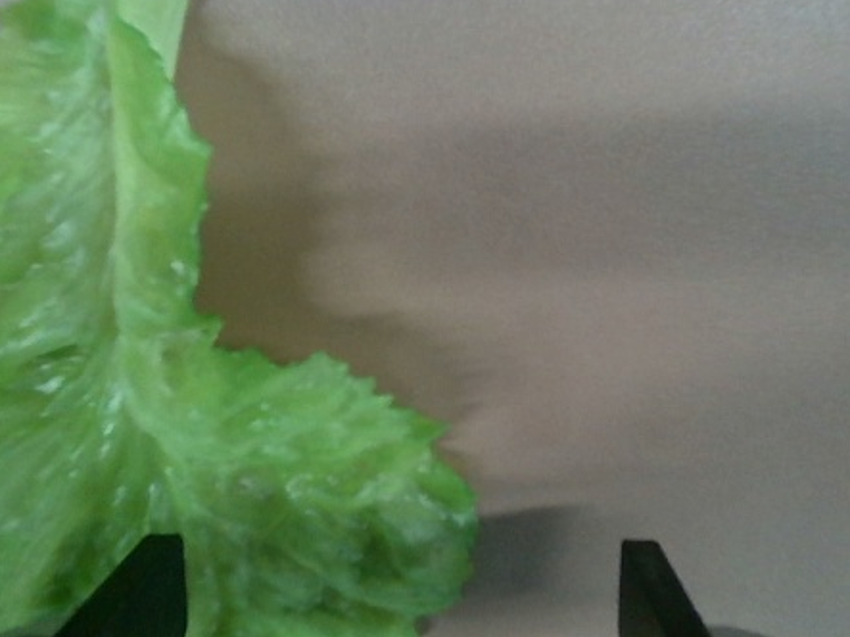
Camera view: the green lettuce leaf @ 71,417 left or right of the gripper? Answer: The answer is left.
